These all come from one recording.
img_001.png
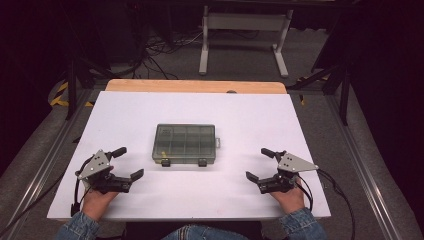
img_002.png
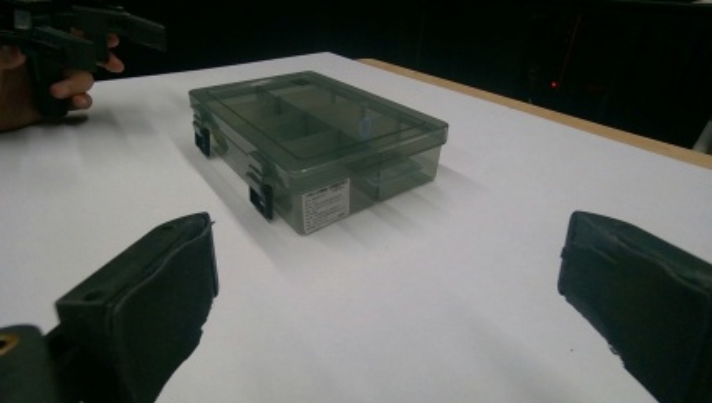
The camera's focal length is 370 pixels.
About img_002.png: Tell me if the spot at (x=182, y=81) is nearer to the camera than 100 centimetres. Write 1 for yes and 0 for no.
1
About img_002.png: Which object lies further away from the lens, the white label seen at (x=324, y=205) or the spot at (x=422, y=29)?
the spot at (x=422, y=29)
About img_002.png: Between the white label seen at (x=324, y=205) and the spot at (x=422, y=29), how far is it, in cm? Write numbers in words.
one hundred fifty centimetres
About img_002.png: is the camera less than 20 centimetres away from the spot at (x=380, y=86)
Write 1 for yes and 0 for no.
0
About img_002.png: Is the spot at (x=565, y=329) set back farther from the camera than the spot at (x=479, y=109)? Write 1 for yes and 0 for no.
0
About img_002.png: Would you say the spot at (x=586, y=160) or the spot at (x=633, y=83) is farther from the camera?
the spot at (x=633, y=83)
